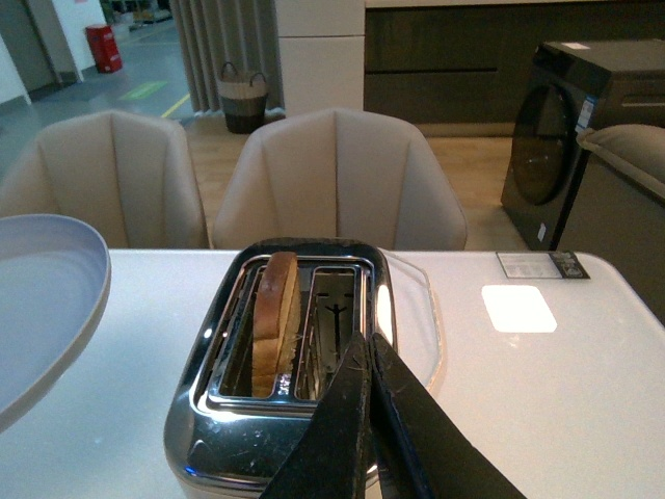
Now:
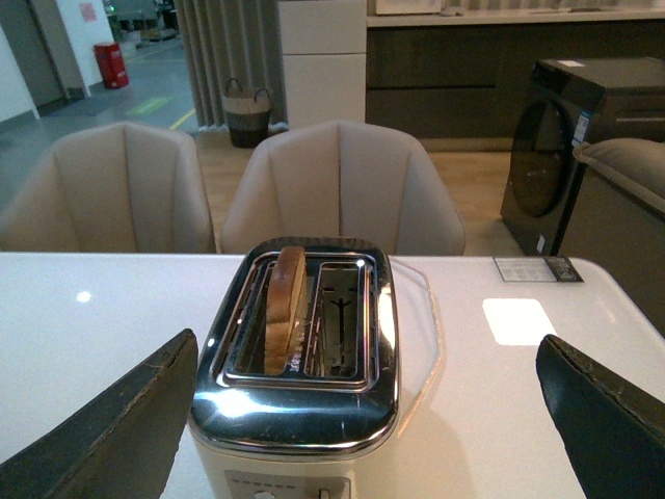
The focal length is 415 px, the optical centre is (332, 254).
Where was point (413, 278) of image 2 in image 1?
[412, 275]
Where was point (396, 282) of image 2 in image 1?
[394, 283]
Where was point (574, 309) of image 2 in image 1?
[580, 307]
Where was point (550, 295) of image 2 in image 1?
[555, 293]
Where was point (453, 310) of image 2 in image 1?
[454, 309]
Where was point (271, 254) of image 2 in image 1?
[261, 257]
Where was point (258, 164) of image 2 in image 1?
[251, 155]
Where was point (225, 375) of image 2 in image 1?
[209, 398]
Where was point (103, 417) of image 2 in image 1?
on the gripper
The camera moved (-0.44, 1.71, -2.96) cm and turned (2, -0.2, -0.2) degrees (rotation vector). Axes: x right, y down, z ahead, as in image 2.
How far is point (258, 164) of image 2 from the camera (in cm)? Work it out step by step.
Same point in image 1: (251, 155)
Lens distortion: small
Without the rotation = (251, 155) rotated by (-2, 0.2, 0.2) degrees = (253, 170)
Disparity in y = 170 - 164 = 6 px, too small to triangulate
Estimated depth ≈ 86.0 cm
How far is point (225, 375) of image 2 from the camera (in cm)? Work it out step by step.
Same point in image 1: (209, 398)
Lens distortion: small
Without the rotation = (209, 398) rotated by (-2, 0.2, 0.2) degrees = (208, 414)
Disparity in y = 414 - 375 = 39 px
Pixels from centre = 414 - 254 = 160 px
Depth = (focal length * move down - pixels from centre * move ahead) / disparity = (415 * 1.71 - 160 * (-2.96)) / 39 = (709.65 - (-473.6)) / 39 = 1183.25 / 39 = 30.3 cm
